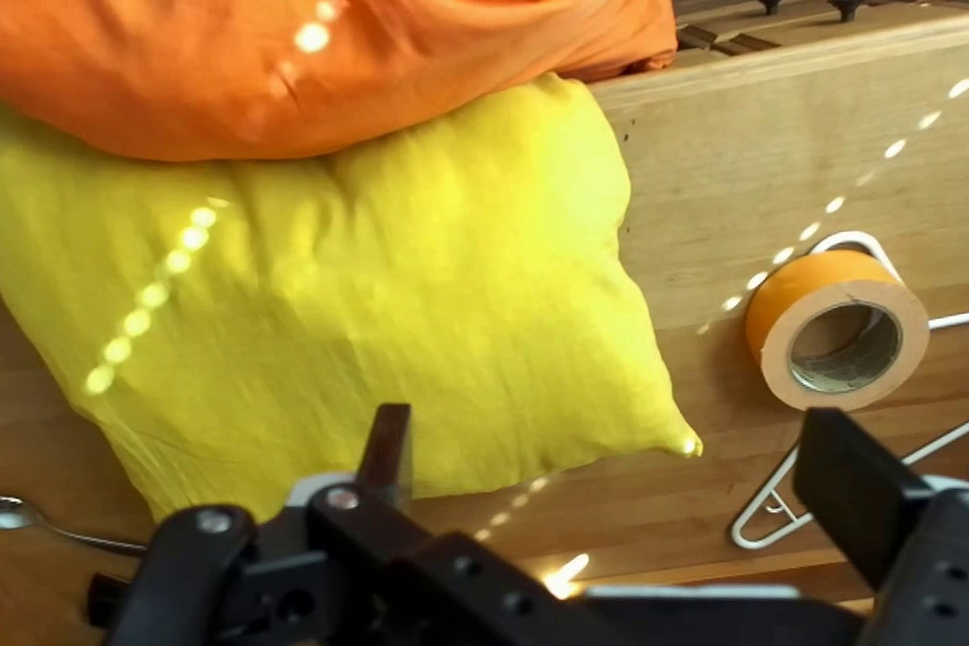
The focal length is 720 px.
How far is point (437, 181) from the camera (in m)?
0.422
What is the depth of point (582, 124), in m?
0.452
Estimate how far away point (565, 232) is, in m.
0.428
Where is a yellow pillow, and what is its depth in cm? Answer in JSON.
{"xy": [250, 296], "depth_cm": 42.6}
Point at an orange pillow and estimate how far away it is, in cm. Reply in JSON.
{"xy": [176, 79], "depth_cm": 34.6}
